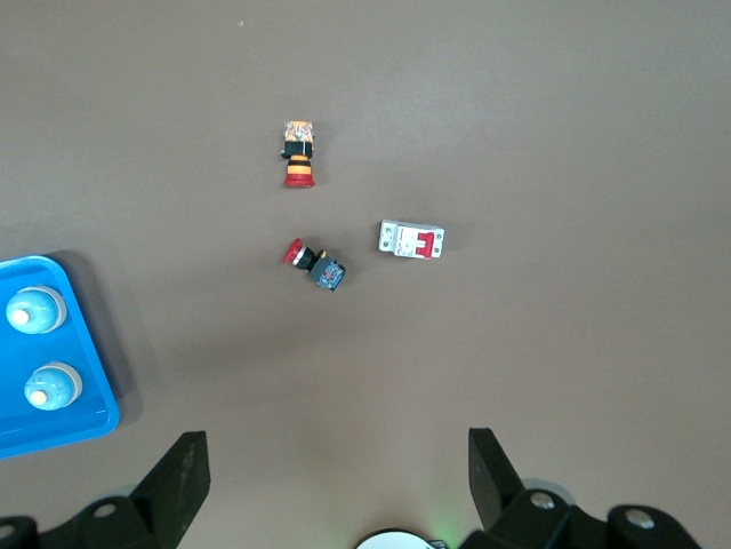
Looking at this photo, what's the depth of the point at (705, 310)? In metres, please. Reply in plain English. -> That's 0.626 metres.
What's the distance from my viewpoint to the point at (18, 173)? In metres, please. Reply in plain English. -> It's 0.558 metres away.
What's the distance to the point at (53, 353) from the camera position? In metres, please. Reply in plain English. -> 0.613 metres or so.
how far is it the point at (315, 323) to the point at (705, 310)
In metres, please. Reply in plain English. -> About 0.556 metres.
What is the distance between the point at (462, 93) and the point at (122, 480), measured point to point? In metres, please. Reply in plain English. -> It comes to 0.739 metres.
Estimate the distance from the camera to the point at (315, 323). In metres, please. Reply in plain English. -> Around 0.616 metres.
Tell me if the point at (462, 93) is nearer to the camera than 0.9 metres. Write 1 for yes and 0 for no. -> 1
